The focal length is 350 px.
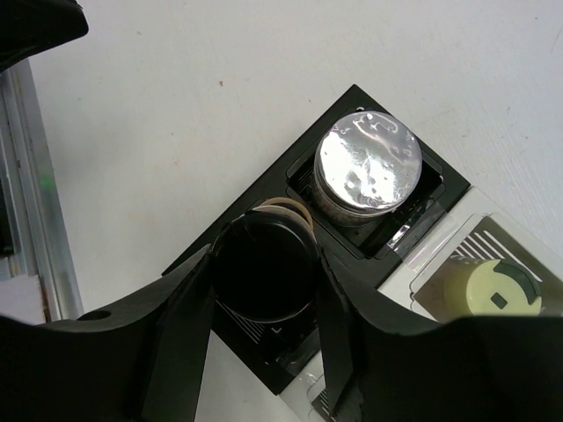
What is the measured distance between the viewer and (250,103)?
38.3 centimetres

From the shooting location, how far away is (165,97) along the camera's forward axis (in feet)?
1.27

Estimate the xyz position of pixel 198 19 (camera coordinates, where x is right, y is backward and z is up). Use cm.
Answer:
(-9.8, -40.2, 23.1)

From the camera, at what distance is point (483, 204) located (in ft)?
0.74

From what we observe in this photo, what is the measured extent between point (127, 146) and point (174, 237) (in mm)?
117

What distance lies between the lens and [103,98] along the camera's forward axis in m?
0.39

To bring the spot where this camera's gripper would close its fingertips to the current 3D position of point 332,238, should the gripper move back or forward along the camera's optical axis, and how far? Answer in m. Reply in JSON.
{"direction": "forward", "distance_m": 0.076}

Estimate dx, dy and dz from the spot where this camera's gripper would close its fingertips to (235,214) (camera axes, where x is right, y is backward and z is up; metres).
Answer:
(-0.025, -0.081, 0.017)

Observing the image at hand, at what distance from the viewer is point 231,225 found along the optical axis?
0.442 feet

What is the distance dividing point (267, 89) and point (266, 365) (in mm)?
291

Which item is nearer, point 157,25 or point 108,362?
point 108,362

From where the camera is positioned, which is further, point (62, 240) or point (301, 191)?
point (62, 240)

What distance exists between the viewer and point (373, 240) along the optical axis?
9.12 inches

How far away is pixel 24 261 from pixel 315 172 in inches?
13.40

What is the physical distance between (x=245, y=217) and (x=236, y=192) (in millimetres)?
235

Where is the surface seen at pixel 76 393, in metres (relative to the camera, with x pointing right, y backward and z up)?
(-0.032, -0.052, -0.027)

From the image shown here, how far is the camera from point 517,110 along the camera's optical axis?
0.37 m

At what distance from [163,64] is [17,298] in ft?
0.97

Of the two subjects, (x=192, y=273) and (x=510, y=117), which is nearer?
(x=192, y=273)

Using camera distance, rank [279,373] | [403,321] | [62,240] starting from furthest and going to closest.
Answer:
[62,240] > [279,373] > [403,321]

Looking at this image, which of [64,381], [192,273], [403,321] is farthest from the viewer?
[192,273]

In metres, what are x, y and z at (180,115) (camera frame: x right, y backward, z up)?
(-0.112, -0.383, 0.112)

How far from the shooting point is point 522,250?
0.22m

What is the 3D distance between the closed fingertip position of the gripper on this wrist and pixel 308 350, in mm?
97

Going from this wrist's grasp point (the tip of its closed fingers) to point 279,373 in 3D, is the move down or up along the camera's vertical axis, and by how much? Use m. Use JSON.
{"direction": "down", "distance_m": 0.081}

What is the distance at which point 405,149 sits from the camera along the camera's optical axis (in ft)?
0.61

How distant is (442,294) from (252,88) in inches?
11.29
